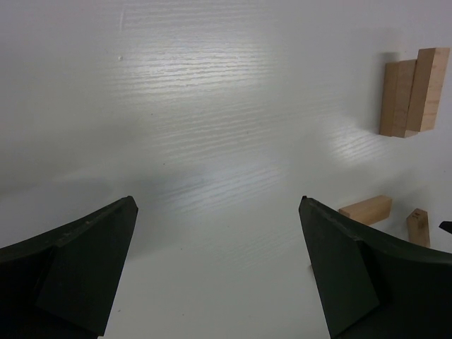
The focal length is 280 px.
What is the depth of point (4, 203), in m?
0.156
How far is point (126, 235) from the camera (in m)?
0.137
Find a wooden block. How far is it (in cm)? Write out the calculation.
Pixel: (432, 59)
Edge pixels: (418, 131), (434, 48)
Span in the image = √((434 − 418)² + (131 − 48)²) = 85 px
Physical span ≈ 7.3 cm
Distance from the camera = focal length × physical span ÷ span in the image = 280 × 7.3 ÷ 85 = 24.0 cm
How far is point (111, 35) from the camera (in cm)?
15.9
